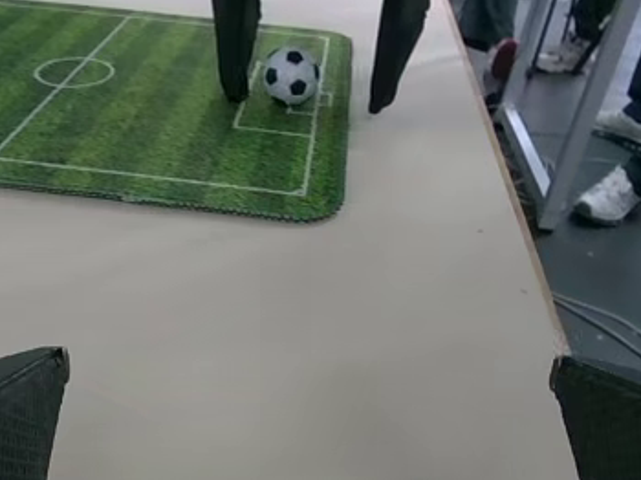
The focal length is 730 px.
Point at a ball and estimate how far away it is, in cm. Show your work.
Pixel: (290, 68)
Edge pixels: (264, 76), (319, 76)
Apparent span = 319 - 264 = 55 px
Physical span ~ 2.2 cm
Depth = focal length * physical span / apparent span = 730 * 2.2 / 55 = 29.2 cm
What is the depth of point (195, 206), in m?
0.223
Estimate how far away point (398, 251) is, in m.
0.213
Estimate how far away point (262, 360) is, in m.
0.172
